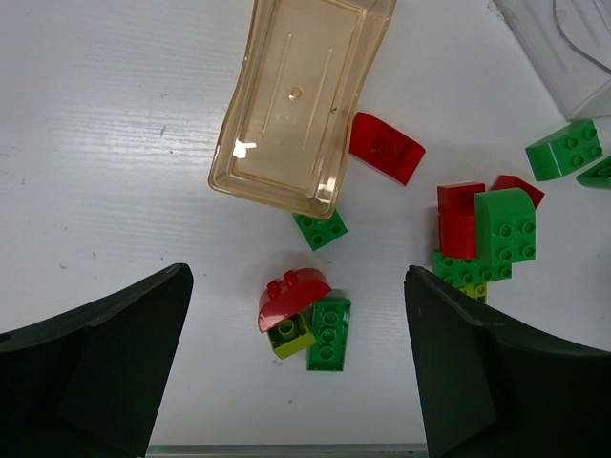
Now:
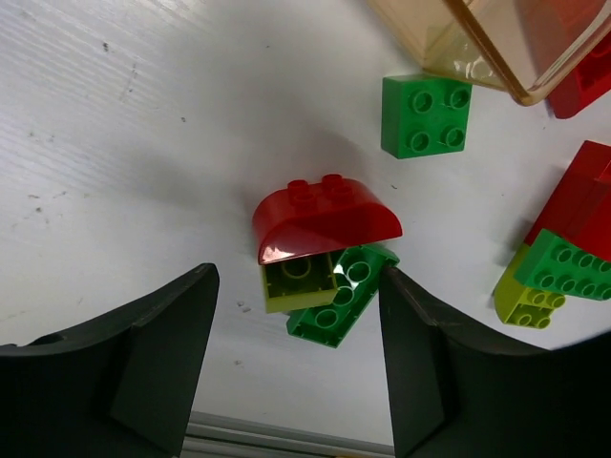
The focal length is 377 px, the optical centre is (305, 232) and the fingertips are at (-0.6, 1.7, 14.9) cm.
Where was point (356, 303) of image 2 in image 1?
[341, 338]
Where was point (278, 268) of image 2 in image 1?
[276, 331]
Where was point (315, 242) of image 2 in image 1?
[285, 311]
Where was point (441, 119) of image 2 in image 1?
[324, 223]
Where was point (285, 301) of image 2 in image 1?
[283, 348]
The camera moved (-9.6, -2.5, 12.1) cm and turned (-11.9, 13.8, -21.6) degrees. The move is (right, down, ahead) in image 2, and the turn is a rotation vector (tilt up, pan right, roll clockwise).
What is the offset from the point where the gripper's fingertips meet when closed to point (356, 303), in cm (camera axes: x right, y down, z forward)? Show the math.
In image 1: (341, 338)
Lens distortion: small
With the camera's turn undone = (341, 338) rotated by (11.9, -13.8, 21.6) degrees = (225, 248)
Parallax in x = 225 − 356 = -131 px
Pixels from centre = 225 − 305 = -80 px
Depth = (focal length × move right − pixels from centre × move ahead) / parallax = (377 × (-9.6) − (-80) × 12.1) / (-131) = (-3619.2 − (-968)) / (-131) = -2651.2 / (-131) = 20.2 cm
Right of the camera = (x − centre x) × depth / focal length = (356 − 305) × 20.2 / 377 = 2.7 cm
Down from the camera = (y − centre y) × depth / focal length = (303 − 232) × 20.2 / 377 = 3.8 cm
Offset = (right, down, depth) − fingertips = (2.7, 3.8, 20.2) − (-0.6, 1.7, 14.9) = (3.3, 2.1, 5.3) cm
Between the fingers? no
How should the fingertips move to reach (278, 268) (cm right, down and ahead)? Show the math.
In image 1: (276, 331)
Lens distortion: small
With the camera's turn undone = (276, 331) rotated by (11.9, -13.8, 21.6) degrees = (164, 220)
Parallax in x = 164 − 278 = -114 px
Pixels from centre = 164 − 305 = -141 px
Depth = (focal length × move right − pixels from centre × move ahead) / parallax = (377 × (-9.6) − (-141) × 12.1) / (-114) = (-3619.2 − (-1706.1)) / (-114) = -1913.1 / (-114) = 16.8 cm
Right of the camera = (x − centre x) × depth / focal length = (278 − 305) × 16.8 / 377 = -1.2 cm
Down from the camera = (y − centre y) × depth / focal length = (268 − 232) × 16.8 / 377 = 1.6 cm
Offset = (right, down, depth) − fingertips = (-1.2, 1.6, 16.8) − (-0.6, 1.7, 14.9) = (-0.6, -0.1, 1.9) cm
Between the fingers? maybe
